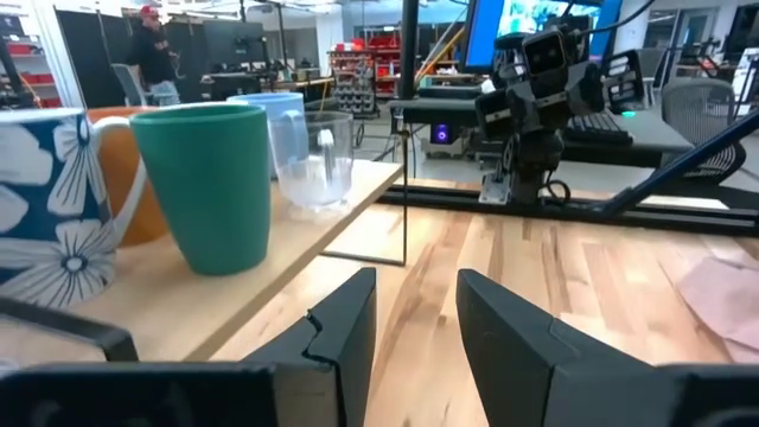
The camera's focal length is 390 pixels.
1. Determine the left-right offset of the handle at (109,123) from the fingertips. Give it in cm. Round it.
18 centimetres left.
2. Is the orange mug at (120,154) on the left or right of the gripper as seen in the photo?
Left.
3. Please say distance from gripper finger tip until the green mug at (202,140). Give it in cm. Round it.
16 centimetres.
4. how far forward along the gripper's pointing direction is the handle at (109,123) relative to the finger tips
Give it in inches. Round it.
5 inches.
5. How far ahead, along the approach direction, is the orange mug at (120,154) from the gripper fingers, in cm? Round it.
15 centimetres.
